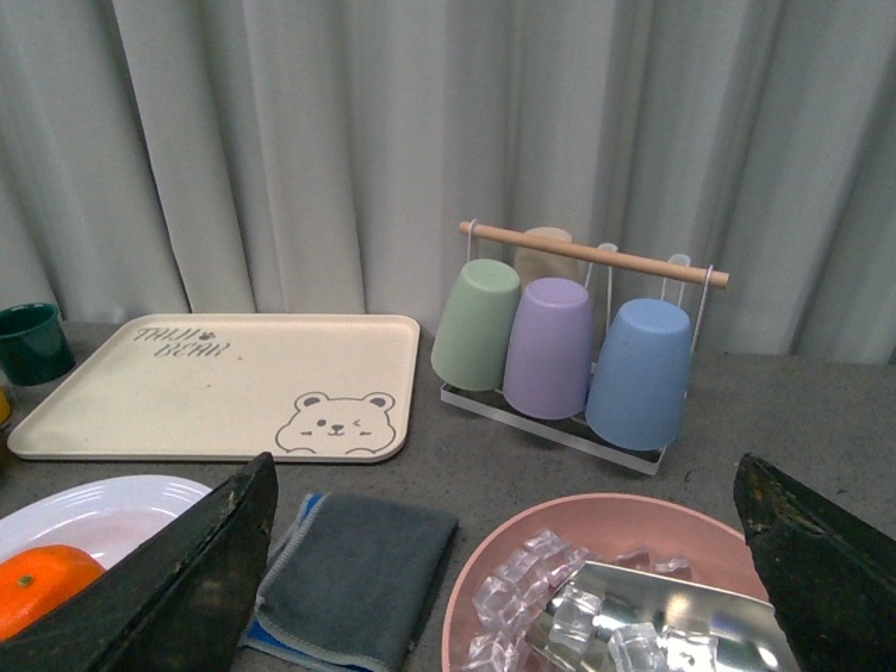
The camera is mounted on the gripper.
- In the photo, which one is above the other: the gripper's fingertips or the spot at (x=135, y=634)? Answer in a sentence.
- The gripper's fingertips appear above the spot at (x=135, y=634) in the photo.
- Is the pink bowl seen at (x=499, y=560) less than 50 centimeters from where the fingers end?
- yes
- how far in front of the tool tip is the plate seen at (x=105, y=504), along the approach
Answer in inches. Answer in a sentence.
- To be level with the plate seen at (x=105, y=504), the gripper must still advance 9.2 inches.
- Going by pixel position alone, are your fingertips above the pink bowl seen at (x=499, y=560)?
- Yes.
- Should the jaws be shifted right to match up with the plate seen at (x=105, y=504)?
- no
